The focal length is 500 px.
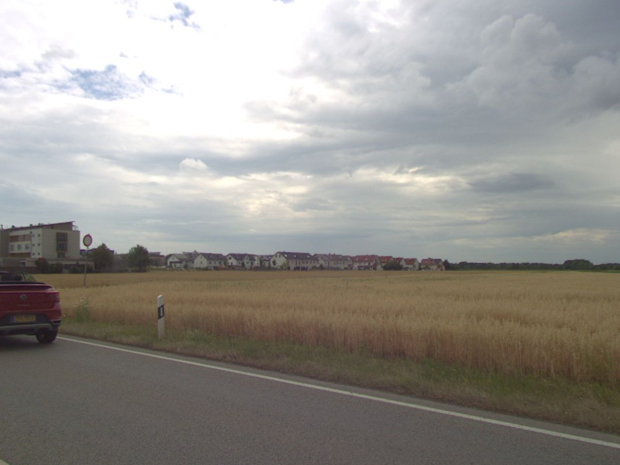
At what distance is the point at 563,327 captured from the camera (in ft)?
27.2

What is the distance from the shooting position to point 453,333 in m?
7.64

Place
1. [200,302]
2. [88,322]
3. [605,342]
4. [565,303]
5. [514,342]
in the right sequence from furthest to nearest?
[200,302]
[565,303]
[88,322]
[514,342]
[605,342]

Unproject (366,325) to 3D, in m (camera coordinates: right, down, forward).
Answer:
(0.97, 1.60, 8.77)

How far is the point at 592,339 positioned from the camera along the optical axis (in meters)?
6.66

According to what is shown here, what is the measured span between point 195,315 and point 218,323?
0.84m

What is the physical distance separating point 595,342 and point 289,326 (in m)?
5.10

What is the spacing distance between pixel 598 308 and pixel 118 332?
384 inches

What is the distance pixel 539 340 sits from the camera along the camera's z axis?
695 centimetres

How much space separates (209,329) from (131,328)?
182 centimetres

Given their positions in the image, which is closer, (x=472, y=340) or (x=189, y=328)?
(x=472, y=340)

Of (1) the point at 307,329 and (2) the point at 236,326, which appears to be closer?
(1) the point at 307,329

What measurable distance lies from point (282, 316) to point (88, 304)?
3.77 m

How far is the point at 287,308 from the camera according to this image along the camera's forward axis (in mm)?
11611

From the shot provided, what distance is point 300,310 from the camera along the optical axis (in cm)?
1109

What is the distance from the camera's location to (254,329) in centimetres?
1007

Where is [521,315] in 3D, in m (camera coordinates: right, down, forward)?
(3.60, 1.40, 8.72)

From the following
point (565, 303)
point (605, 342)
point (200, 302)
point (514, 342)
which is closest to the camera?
point (605, 342)

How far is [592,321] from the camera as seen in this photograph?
8.16 meters

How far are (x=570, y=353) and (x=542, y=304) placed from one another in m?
4.53

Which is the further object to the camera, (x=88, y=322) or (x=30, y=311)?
(x=88, y=322)

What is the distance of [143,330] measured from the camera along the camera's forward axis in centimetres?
1089

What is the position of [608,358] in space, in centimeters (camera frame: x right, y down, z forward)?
(371, 153, 644)
